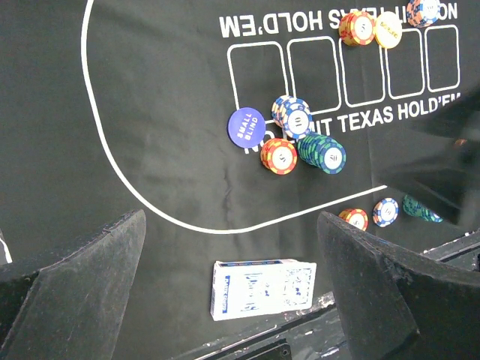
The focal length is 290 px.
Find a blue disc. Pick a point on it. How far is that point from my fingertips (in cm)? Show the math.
Where the fingertips would meet: at (230, 218), depth ≈ 14.9 cm
Blue disc: at (247, 127), depth ≈ 34.9 cm
Ahead = object depth - fingertip depth = 34.9 - 14.9 = 20.0 cm
Right of the fingertips ≈ 1.8 cm
Down from the fingertips ≈ -8.3 cm
Total distance = √(ahead² + right² + down²) = √(20.0² + 1.8² + (-8.3)²) = 21.7 cm
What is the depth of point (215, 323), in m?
0.368
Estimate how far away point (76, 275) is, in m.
0.089
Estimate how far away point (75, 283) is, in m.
0.088
